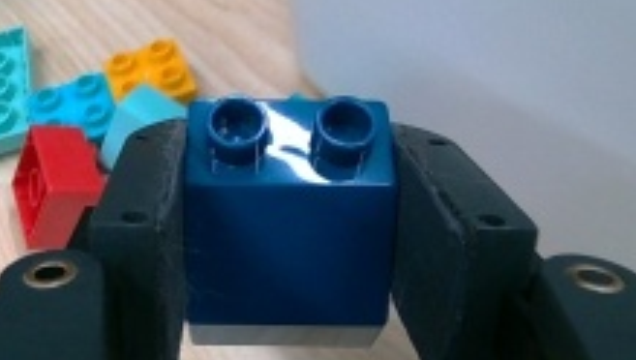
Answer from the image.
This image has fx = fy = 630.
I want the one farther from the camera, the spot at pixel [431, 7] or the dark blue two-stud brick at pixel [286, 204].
spot at pixel [431, 7]
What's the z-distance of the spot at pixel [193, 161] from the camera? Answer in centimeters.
9.6
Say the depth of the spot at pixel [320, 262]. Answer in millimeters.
99
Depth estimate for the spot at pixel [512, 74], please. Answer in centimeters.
15.5
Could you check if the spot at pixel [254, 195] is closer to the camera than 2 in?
No.
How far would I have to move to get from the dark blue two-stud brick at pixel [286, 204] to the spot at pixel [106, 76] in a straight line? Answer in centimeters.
17.2
